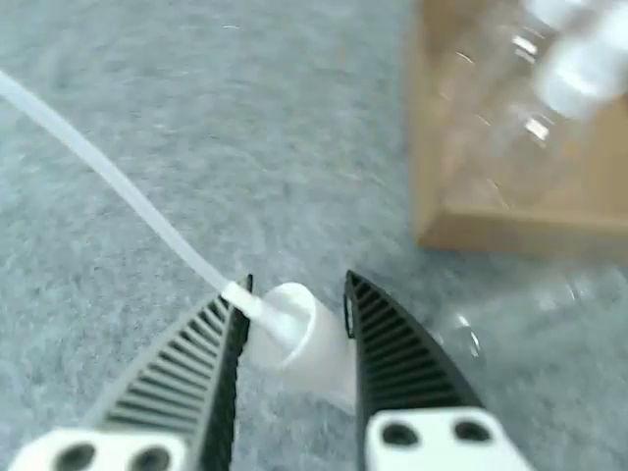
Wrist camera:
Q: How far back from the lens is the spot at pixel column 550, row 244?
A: Depth: 9.6 inches.
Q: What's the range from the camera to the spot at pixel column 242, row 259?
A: Maybe 10.7 inches.
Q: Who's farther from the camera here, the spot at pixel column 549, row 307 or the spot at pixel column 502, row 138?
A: It's the spot at pixel column 502, row 138.
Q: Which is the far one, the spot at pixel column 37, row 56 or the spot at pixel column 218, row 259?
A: The spot at pixel column 37, row 56 lies farther out.
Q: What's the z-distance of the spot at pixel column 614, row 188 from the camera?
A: About 12.0 inches from the camera.
